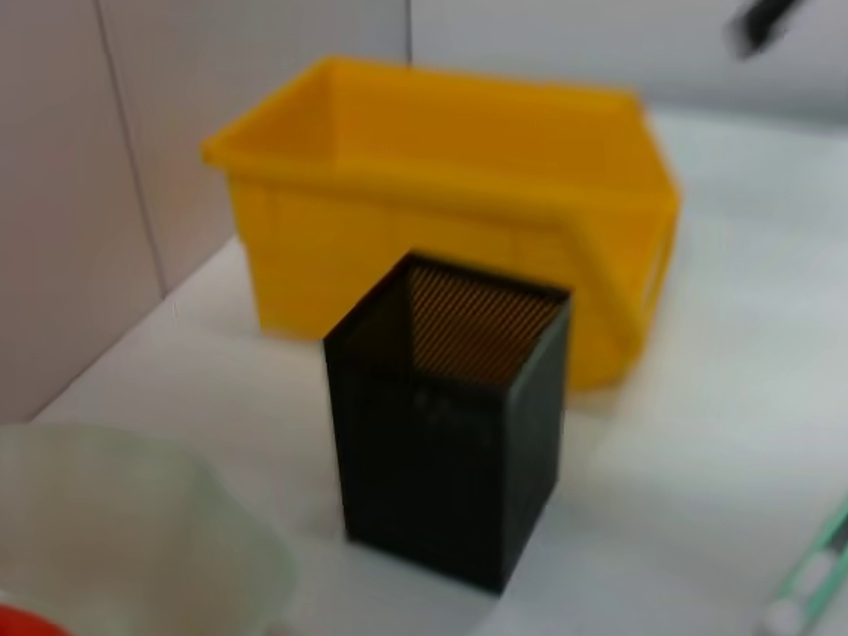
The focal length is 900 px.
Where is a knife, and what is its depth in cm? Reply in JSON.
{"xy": [839, 553], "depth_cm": 36.7}
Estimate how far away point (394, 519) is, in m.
0.360
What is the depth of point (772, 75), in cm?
76.9
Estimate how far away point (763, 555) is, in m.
0.378
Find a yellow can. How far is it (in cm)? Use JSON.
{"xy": [436, 182], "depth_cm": 40.0}
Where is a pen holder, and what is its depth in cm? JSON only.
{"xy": [451, 419], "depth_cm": 31.3}
